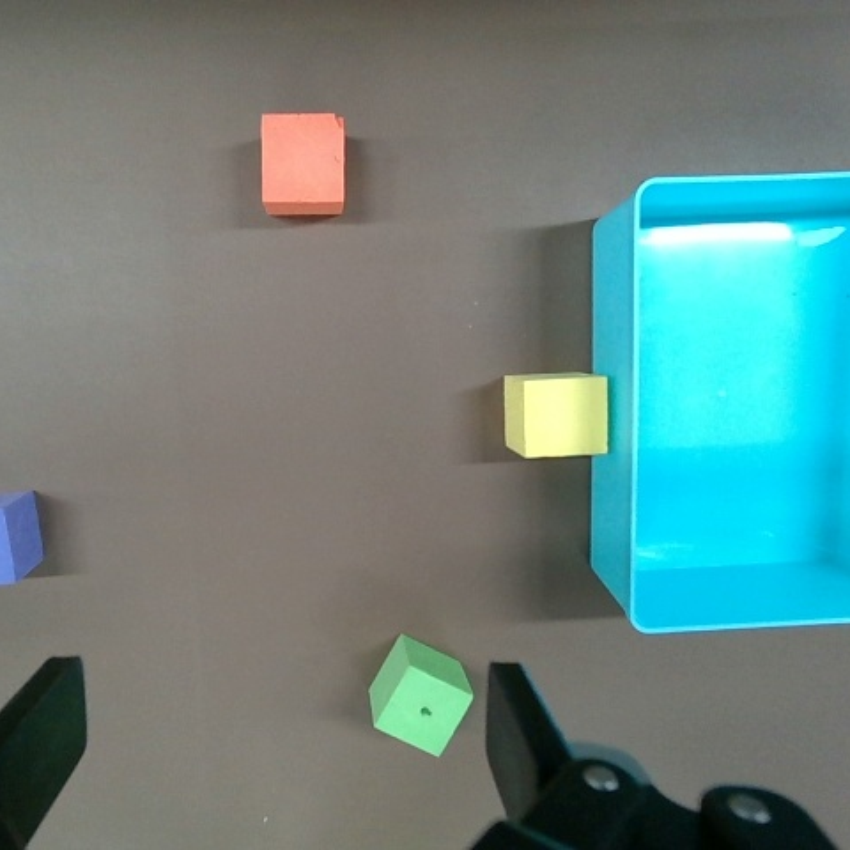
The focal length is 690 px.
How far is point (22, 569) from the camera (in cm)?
54.0
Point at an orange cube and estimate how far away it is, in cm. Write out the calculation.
Location: (303, 146)
Edge pixels: (262, 164), (344, 164)
Span in pixels = 344 - 262 = 82 px
Physical span ≈ 5.9 cm
Depth = focal length * physical span / span in pixels = 690 * 5.9 / 82 = 49.6 cm
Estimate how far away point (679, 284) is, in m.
0.562
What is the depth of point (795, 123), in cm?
55.1
